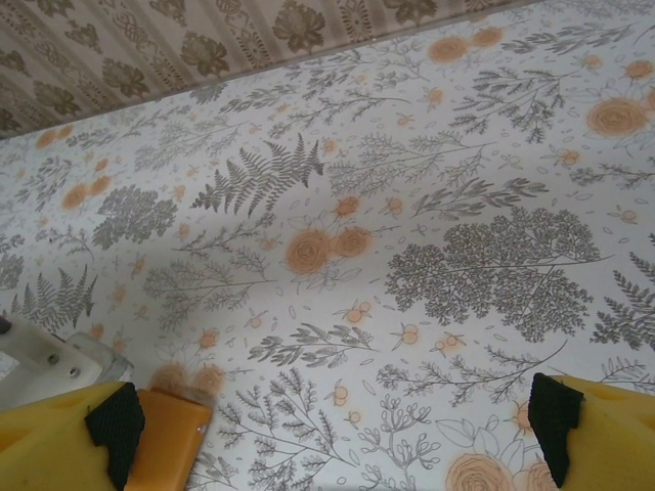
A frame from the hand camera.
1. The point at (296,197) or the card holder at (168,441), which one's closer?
card holder at (168,441)
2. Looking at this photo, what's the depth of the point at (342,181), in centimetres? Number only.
39.2
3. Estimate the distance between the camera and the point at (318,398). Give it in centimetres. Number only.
30.3
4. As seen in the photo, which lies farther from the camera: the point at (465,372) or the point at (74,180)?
point at (74,180)
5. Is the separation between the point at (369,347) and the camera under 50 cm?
Yep
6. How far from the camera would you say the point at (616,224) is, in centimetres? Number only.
28.9
